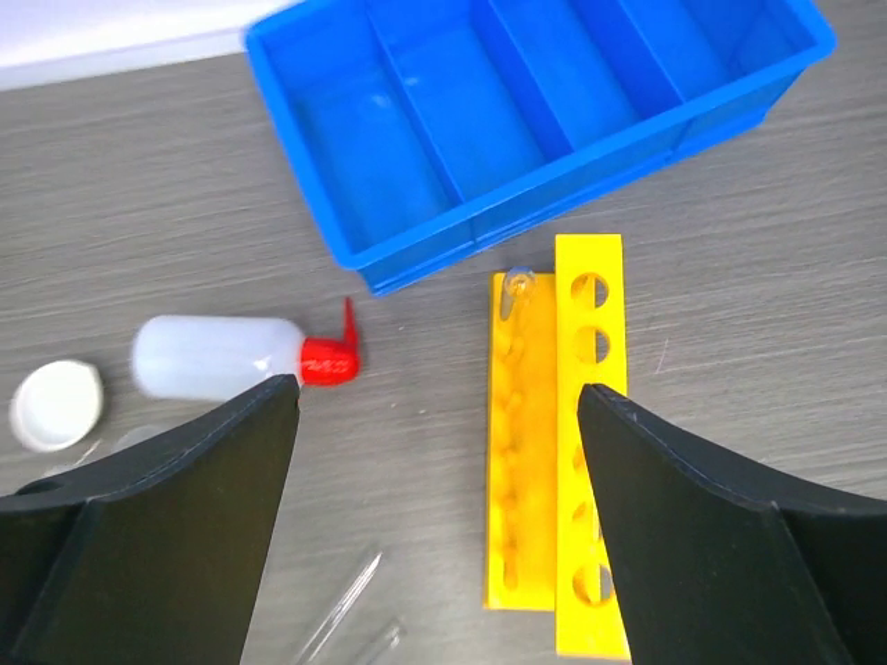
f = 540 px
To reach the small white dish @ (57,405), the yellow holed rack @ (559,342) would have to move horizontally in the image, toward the left.
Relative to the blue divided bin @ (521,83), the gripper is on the left.
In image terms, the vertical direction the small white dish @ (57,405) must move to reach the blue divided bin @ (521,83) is up.
